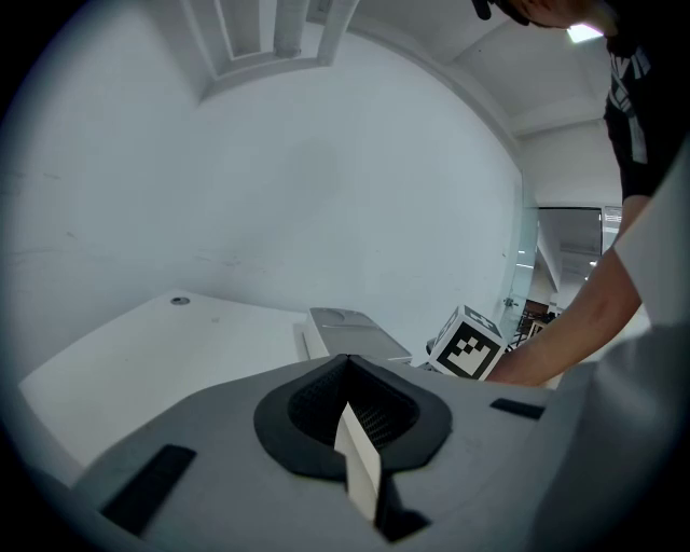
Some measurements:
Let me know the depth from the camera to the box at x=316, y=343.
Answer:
Somewhere near 13.3 inches.
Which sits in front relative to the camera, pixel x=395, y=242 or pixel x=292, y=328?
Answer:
It's pixel x=292, y=328.
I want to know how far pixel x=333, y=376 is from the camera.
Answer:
Somewhere near 3.3 inches.
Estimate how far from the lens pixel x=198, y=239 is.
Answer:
Roughly 19.9 inches from the viewpoint.
